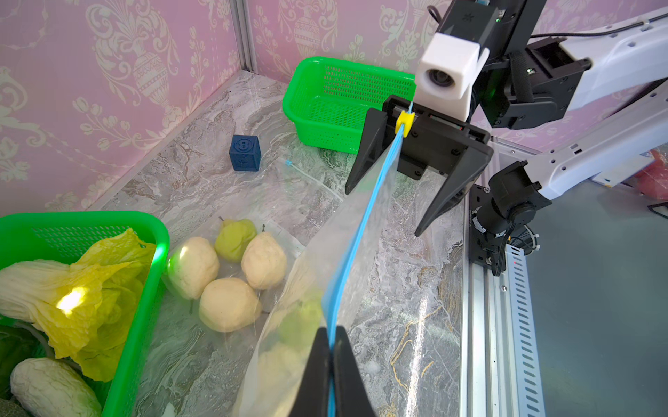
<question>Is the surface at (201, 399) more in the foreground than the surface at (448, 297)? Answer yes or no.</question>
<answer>yes</answer>
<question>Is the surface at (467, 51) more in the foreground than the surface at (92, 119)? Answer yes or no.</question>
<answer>yes</answer>
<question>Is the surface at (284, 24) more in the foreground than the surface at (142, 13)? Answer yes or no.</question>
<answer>no</answer>
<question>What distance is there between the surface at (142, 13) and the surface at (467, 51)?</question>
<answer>23.4 in</answer>
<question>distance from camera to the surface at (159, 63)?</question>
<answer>20.0 in</answer>
